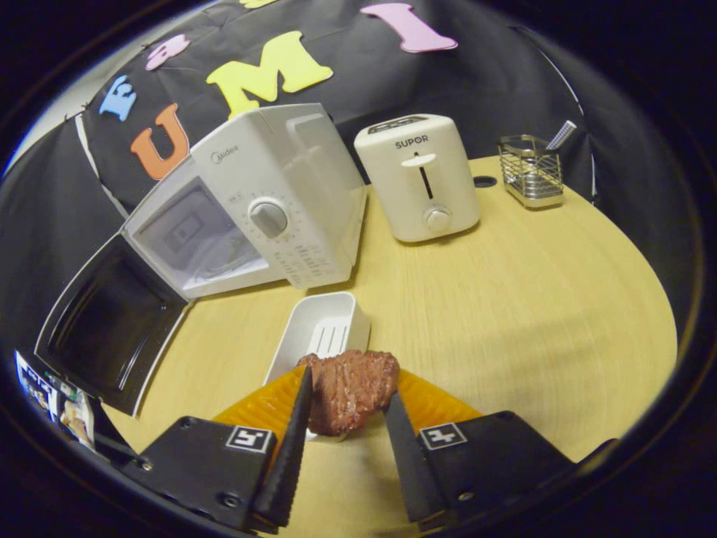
Looking at this photo, is the point at (529, 348) farther from the camera than the point at (285, 196)?

nope

Camera distance of the white toaster at (417, 175)?

Maybe 9.1in.

Find out if the microwave at (258, 213) is farther than 12in from the camera

nope

At what distance from the camera does the white dish at (323, 332) appear?

9.3in or so.

Tell me if the point at (467, 193) is beyond 6in from the camera.

yep

Depth-wise, which is further back, the point at (202, 127) or the point at (436, 140)?

The point at (202, 127) is further.

How far is it from the point at (529, 348) over to the white toaster at (417, 175)?

Best guess: 8.6in.

